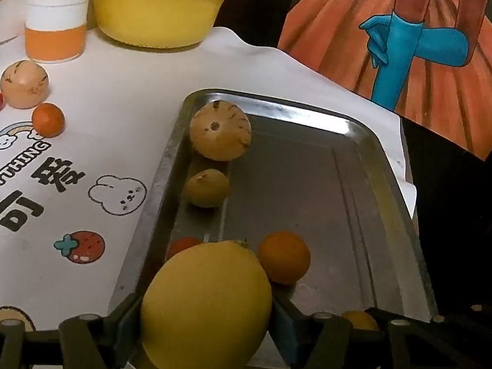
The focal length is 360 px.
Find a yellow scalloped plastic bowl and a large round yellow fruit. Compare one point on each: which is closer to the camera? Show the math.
Yellow scalloped plastic bowl: pixel (162, 9), depth ≈ 37.7 cm
Large round yellow fruit: pixel (206, 313), depth ≈ 12.3 cm
Comparison: 12.3 < 37.7
Closer to the camera: large round yellow fruit
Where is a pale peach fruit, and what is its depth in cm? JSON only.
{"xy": [24, 84], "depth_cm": 27.8}
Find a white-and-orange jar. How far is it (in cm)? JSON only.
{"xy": [56, 24], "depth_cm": 34.4}
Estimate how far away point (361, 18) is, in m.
0.626
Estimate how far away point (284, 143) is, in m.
0.334
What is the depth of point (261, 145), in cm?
32.5
